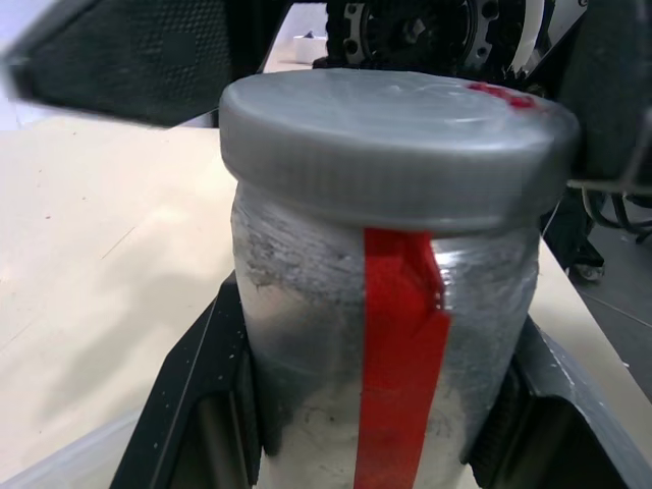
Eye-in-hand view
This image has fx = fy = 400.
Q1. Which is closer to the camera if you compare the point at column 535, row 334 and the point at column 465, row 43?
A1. the point at column 535, row 334

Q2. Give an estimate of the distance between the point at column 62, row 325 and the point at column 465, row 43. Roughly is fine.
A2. around 0.30 m

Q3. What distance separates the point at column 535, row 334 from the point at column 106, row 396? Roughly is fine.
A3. around 0.24 m

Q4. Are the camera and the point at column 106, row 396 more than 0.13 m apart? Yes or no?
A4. yes

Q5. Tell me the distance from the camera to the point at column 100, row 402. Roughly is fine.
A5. around 0.23 m

